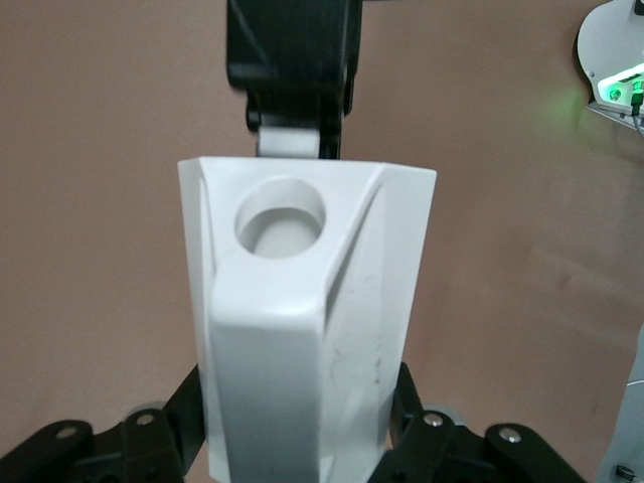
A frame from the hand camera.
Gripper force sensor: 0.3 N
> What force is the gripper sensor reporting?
The gripper force sensor reports 0.3 N.
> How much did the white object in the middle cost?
I can't tell its price from the photo.
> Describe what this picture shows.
A white, angular object with a round recess sits in the centre between black mechanical parts, above a plain brown surface with a pale device at the upper right edge.
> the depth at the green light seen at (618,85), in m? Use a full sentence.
The range from the camera to the green light seen at (618,85) is 0.601 metres.
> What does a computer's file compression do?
It encodes a file's data so that it takes up less storage space.
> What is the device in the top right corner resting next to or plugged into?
A dark cable is connected to it, next to its glowing green area.
